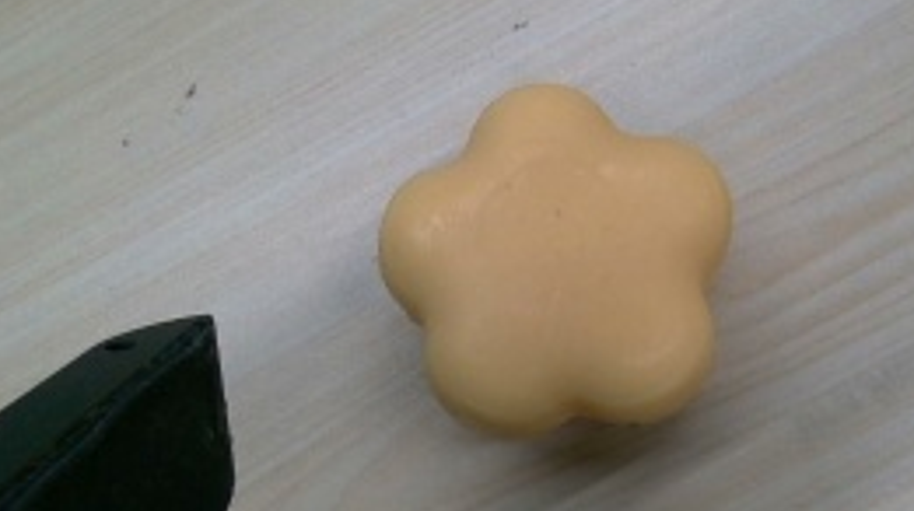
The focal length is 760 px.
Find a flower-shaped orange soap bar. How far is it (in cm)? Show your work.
Pixel: (555, 239)
Edges: (383, 259), (719, 259)
Apparent span = 719 - 383 = 336 px
True span ≈ 5.9 cm
Depth = focal length × true span / apparent span = 760 × 5.9 / 336 = 13.3 cm
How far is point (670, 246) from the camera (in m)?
0.129
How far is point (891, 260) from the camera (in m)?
0.159
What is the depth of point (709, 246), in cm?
13.2
